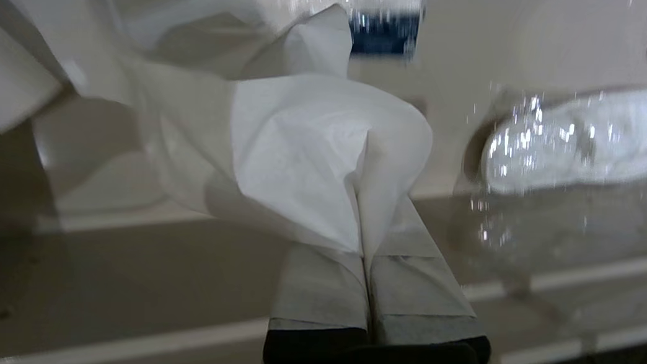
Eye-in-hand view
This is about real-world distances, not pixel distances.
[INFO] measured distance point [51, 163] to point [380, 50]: 12 in
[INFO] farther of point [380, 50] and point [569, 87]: Point [569, 87]
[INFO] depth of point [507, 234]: 17 in
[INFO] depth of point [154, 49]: 13 in
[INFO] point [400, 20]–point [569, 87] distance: 10 in
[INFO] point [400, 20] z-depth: 13 in
